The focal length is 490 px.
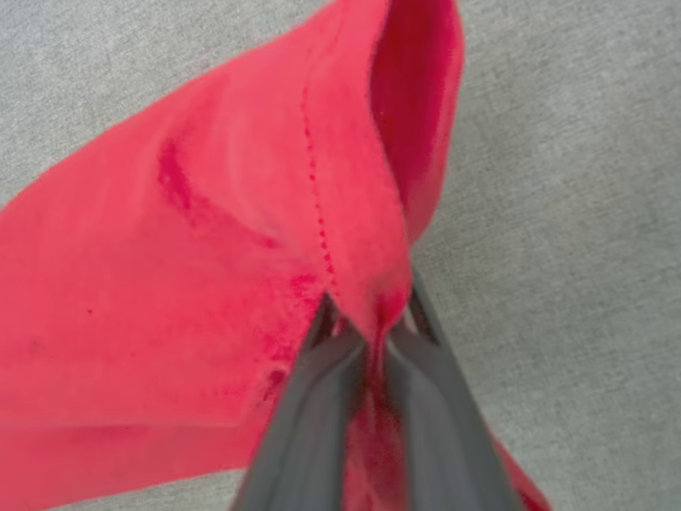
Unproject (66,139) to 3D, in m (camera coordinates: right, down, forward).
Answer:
(-0.122, -0.052, 0.221)

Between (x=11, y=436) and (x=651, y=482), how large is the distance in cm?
25.3

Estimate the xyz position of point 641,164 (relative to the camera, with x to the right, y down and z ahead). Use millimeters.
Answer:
(93, -28, 145)

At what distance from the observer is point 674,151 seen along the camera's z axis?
14.2cm

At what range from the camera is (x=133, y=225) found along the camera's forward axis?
0.516 feet

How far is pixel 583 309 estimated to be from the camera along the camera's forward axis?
0.149 m

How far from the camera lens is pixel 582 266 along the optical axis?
0.150 meters

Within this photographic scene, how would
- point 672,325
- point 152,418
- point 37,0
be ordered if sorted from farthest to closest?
1. point 37,0
2. point 152,418
3. point 672,325

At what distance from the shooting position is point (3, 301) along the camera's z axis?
193 mm

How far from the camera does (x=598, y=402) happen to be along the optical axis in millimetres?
147

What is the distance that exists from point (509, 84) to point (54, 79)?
0.201 m

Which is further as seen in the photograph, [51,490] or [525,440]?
[51,490]

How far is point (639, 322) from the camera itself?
14.3 centimetres

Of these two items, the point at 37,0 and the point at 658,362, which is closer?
the point at 658,362

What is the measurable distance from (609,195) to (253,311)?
120 millimetres

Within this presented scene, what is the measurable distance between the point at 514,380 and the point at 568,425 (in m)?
0.021

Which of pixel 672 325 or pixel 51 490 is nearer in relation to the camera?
pixel 672 325

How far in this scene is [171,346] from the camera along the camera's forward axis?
17.7 cm

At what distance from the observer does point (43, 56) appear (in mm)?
232

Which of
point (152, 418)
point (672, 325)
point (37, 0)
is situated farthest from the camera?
point (37, 0)

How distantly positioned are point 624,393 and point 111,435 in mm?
194

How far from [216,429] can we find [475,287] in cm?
10.8

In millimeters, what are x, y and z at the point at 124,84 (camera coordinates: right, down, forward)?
(-93, -74, 212)
